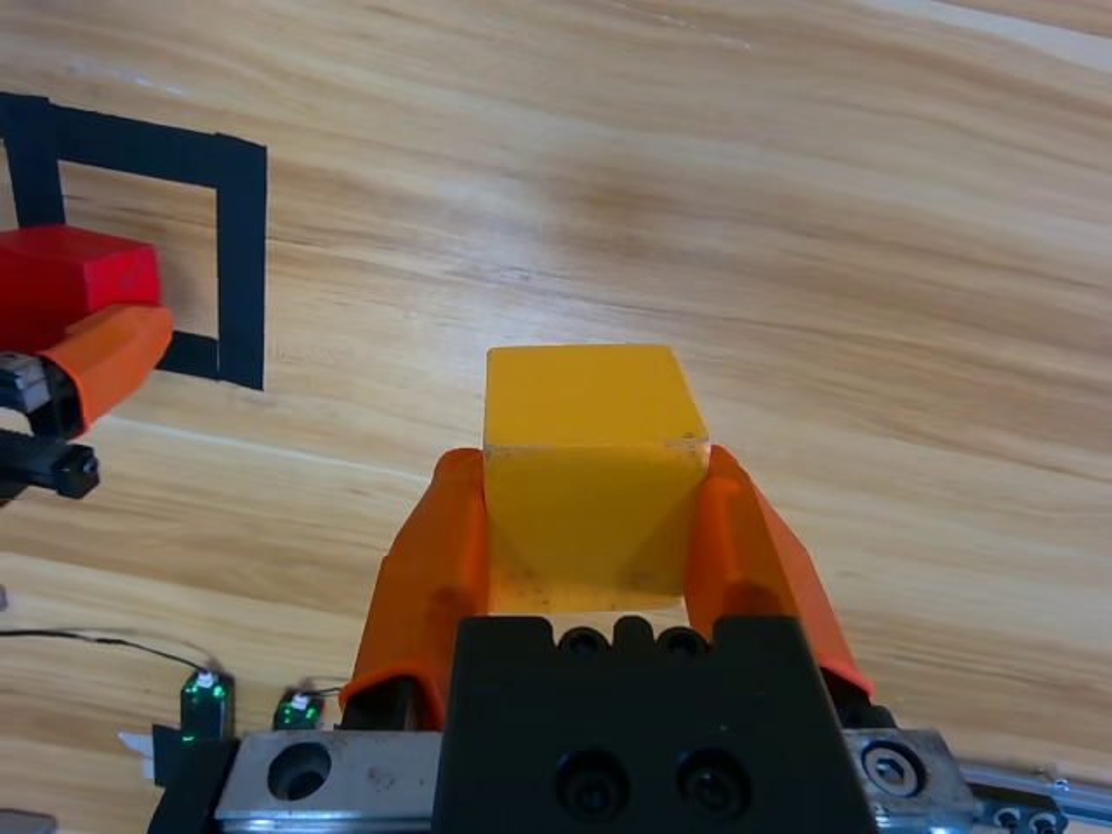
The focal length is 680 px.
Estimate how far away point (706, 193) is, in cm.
25.6
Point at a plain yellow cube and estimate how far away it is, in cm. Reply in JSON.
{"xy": [596, 447], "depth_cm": 12.2}
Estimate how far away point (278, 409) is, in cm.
30.4
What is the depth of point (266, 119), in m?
0.252
